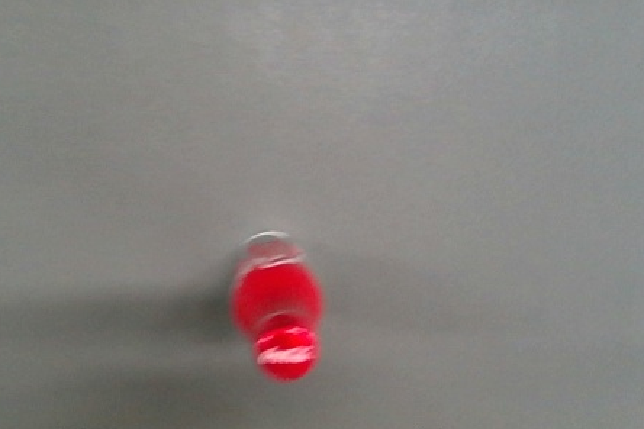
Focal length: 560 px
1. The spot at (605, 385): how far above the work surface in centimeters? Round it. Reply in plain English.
Its height is 0 cm.
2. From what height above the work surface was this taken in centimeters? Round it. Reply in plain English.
It's 42 cm up.
